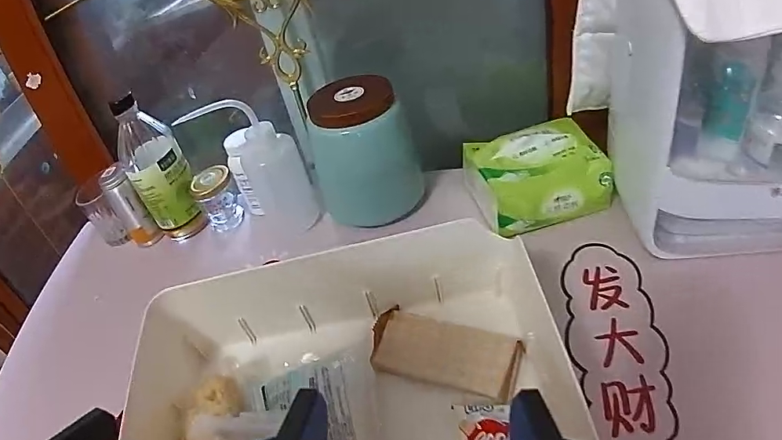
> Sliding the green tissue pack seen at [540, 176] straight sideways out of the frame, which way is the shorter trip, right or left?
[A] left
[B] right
[B] right
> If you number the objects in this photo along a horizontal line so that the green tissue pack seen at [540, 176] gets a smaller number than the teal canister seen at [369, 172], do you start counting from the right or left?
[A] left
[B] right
[B] right
